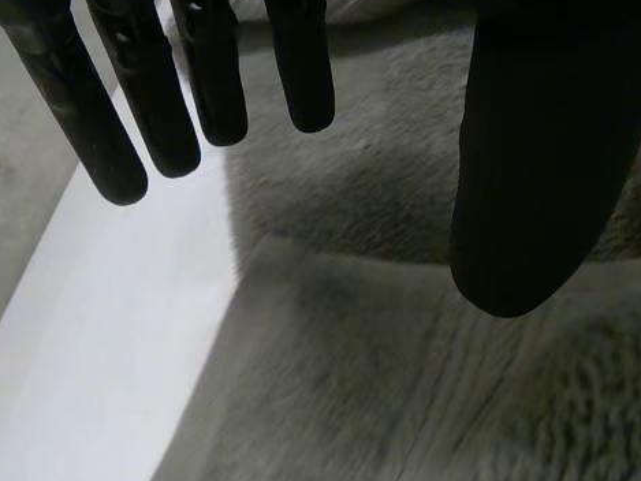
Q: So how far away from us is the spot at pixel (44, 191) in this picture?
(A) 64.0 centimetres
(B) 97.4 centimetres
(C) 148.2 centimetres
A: A
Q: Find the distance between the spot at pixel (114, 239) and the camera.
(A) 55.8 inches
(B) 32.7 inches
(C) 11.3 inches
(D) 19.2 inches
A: D
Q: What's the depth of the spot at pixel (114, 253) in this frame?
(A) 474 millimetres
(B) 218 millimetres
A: A
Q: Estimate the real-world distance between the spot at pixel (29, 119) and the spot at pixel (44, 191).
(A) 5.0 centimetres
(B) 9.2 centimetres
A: B
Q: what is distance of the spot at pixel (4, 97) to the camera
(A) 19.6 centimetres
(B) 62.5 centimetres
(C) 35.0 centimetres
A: B
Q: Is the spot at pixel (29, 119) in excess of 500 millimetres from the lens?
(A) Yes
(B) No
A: A
